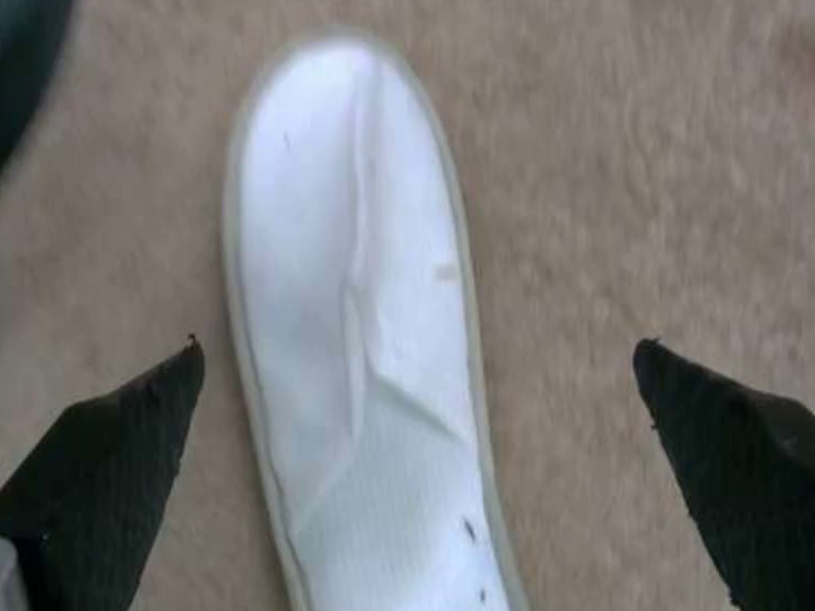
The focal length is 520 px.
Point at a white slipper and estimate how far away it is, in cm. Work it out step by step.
Pixel: (347, 242)
Edges: (247, 402), (482, 362)
Apparent size = sqrt((482 - 247)^2 + (402 - 362)^2) = 238 px
True size: about 9.8 cm
Depth = focal length * true size / apparent size = 520 * 9.8 / 238 = 21.4 cm
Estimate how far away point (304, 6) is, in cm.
26.5
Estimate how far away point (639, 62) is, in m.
0.272
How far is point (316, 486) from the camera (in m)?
0.196
